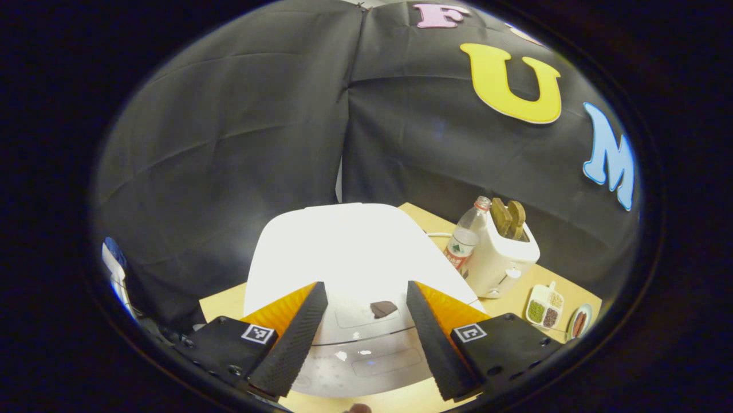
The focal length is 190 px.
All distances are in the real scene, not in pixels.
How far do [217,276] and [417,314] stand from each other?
73.2 centimetres

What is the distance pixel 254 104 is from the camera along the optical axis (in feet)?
1.304

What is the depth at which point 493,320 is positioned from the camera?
0.061m

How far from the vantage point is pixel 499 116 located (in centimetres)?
33.8

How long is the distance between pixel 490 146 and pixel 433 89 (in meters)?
0.265

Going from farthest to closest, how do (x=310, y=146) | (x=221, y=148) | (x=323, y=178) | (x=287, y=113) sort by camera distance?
1. (x=323, y=178)
2. (x=310, y=146)
3. (x=287, y=113)
4. (x=221, y=148)

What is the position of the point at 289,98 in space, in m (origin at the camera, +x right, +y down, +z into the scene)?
(-0.260, -0.429, 0.472)

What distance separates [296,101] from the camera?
0.496 metres

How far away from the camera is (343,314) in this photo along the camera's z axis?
0.129m

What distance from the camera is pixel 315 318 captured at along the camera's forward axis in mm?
106

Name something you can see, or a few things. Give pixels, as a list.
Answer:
- white toaster (507,261)
- wooden table (550,276)
- plate (587,311)
- wooden spoon (508,217)
- plastic bottle (464,240)
- white rice cooker (349,258)

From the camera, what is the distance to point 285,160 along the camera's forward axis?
56.7cm

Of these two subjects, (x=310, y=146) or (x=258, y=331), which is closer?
(x=258, y=331)

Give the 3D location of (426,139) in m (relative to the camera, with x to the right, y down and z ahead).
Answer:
(0.196, -0.260, 0.532)

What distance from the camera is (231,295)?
9.92 inches

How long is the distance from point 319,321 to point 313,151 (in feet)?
2.125

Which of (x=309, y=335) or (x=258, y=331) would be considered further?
(x=309, y=335)

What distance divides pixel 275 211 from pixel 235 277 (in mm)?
358
